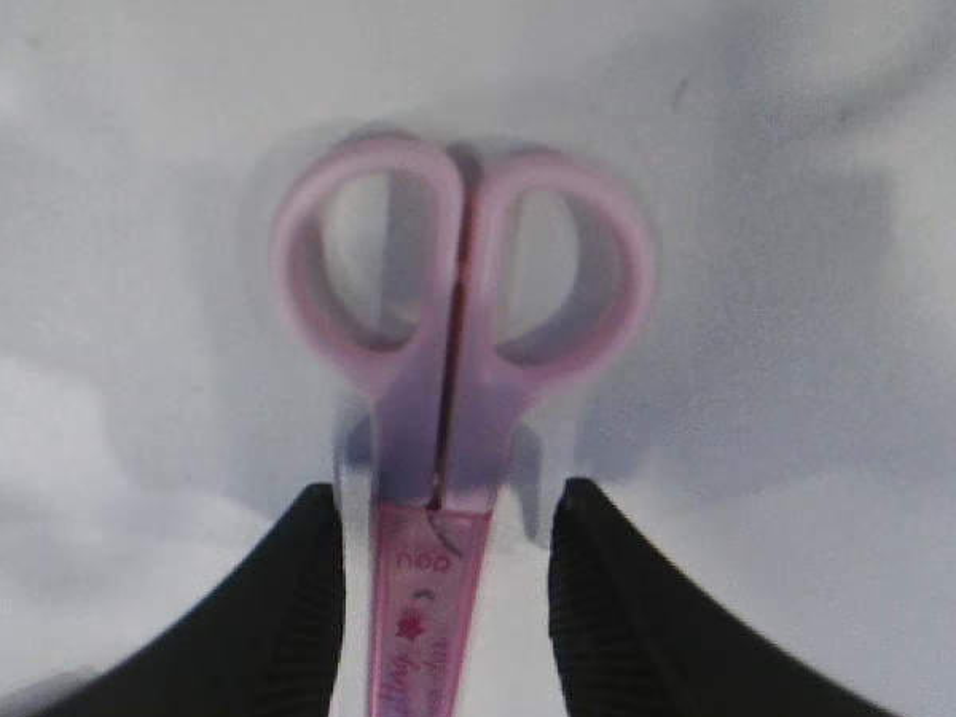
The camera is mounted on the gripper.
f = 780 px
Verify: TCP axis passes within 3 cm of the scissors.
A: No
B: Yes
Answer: B
